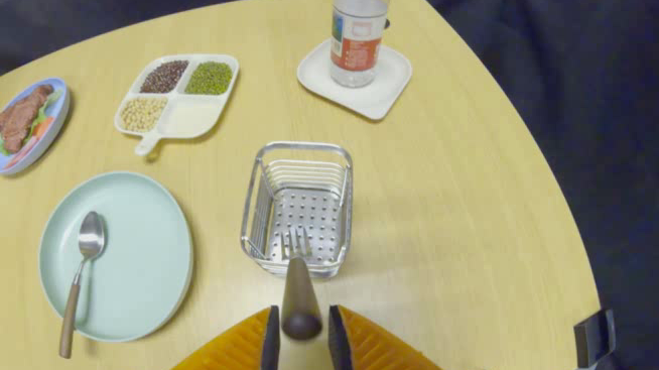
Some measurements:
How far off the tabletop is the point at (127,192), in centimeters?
2 cm
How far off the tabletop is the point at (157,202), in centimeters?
2 cm
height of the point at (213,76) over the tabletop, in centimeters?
2 cm
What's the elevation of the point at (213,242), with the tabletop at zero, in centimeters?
0 cm
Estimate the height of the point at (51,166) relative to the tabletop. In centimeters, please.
2 cm
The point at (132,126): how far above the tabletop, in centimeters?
3 cm
